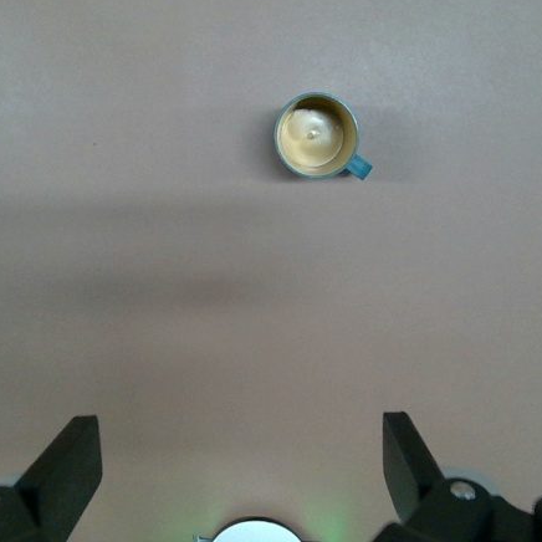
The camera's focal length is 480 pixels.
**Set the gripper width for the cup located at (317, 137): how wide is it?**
9.1 cm

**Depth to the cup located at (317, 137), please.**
55.3 cm

